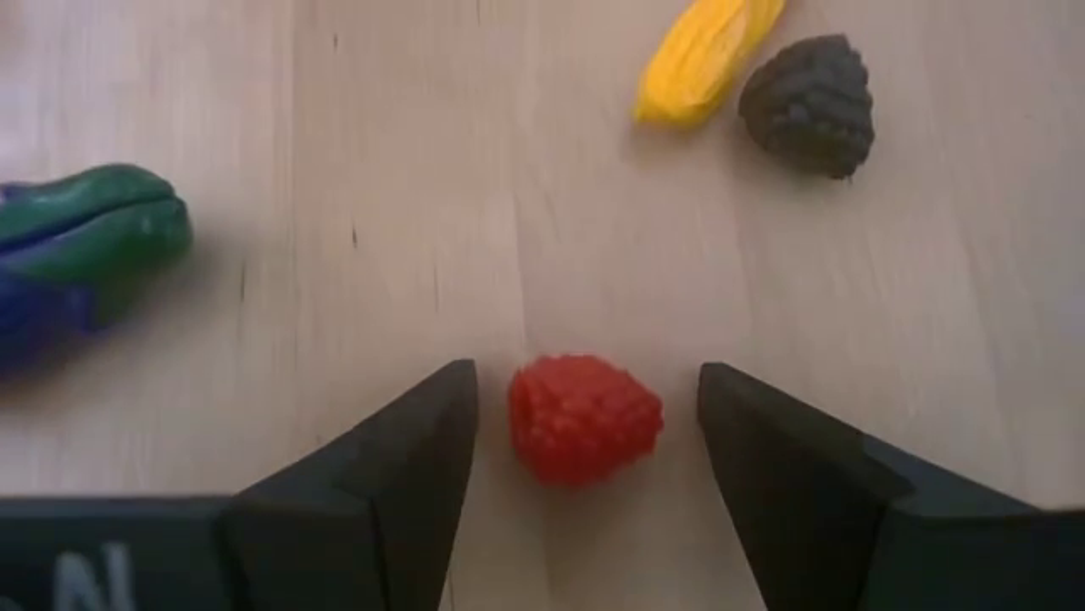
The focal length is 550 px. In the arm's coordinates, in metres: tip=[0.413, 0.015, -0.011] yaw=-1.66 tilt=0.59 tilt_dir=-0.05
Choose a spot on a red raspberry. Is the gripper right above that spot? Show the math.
Red raspberry: pixel (585, 414)
Going straight down, the gripper lands at: (593, 396)
Gap right in the picture ≈ -0.002 m
Gap up in the picture ≈ -0.004 m
Picture right, in the arm's axes = (cos(yaw), sin(yaw)) = (cos(-1.66), sin(-1.66)) = (-0.089, -0.996)
Picture up, in the arm's axes = (-sin(yaw), cos(yaw)) = (0.996, -0.089)
Move = gap right · picture right + gap up · picture up = -0.002 · (-0.089, -0.996) + (-0.004) · (0.996, -0.089) = (-0.004, 0.002) m
Target = tip + move = (0.413, 0.015) + (-0.004, 0.002) = (0.409, 0.017) m
Distance to move = √((-0.004)² + 0.002²) = 0.004 m
Lined up (within 0.02 m)? 0.004 < 0.02, so yes
